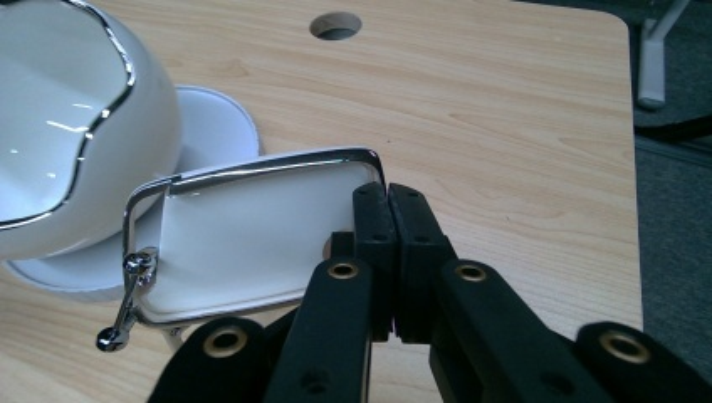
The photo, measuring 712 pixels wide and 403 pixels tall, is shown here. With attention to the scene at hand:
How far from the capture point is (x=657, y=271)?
84.8 centimetres

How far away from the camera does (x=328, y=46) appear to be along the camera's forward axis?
0.324 m

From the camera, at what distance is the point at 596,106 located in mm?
263

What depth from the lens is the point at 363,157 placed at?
0.441 ft

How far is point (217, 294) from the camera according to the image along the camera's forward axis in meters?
0.117

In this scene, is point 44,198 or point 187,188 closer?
point 187,188

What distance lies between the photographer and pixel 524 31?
32.0 cm

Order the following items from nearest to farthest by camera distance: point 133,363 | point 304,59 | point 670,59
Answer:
point 133,363
point 304,59
point 670,59

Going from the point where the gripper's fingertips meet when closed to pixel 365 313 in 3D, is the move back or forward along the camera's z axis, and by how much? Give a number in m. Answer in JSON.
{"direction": "back", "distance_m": 0.050}

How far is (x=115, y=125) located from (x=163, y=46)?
9.13 inches

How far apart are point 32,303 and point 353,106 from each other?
0.769 ft

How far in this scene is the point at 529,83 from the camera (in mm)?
281

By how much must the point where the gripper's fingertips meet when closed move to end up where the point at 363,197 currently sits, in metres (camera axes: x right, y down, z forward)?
(-0.006, -0.008, -0.003)

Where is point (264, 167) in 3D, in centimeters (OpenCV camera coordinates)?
(-3.2, -1.2, 12.8)

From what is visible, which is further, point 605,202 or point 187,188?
point 605,202

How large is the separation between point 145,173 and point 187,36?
0.233 m

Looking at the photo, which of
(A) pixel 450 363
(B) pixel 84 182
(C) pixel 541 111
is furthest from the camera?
(C) pixel 541 111

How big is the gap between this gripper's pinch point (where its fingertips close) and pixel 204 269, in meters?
0.061

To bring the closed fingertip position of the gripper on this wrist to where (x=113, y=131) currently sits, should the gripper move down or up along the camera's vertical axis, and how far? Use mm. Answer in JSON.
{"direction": "up", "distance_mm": 36}

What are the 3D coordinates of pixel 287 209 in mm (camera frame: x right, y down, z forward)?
(-24, 3, 128)

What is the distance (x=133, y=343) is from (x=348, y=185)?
0.490ft

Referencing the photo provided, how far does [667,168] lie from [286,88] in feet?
3.808

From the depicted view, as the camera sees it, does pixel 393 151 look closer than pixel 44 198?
No

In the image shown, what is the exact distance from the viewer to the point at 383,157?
0.814ft

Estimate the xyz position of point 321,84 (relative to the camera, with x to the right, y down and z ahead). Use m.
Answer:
(-0.027, -0.094, 0.295)

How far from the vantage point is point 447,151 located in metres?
0.247
